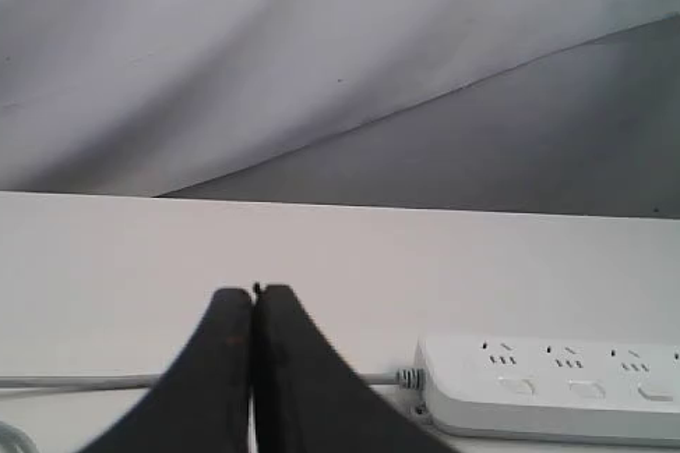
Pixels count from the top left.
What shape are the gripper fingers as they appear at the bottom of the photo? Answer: Tapered, narrowing toward the top
Teleop check — nudging the hand 0.15 m forward, would it still be short of the power strip at (563, 392)? Answer: yes
so is the power strip at (563, 392) left of the tool tip or what Answer: no
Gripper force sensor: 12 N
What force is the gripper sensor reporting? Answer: 12 N
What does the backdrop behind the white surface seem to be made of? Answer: It seems to be made of fabric or some other soft sheet material.
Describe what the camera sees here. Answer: A dark gripper points forward over a plain white surface. A white item with sockets and switches sits at the lower right, with a grey cable running off to the left. Behind the surface hangs a creased grey and white backdrop.
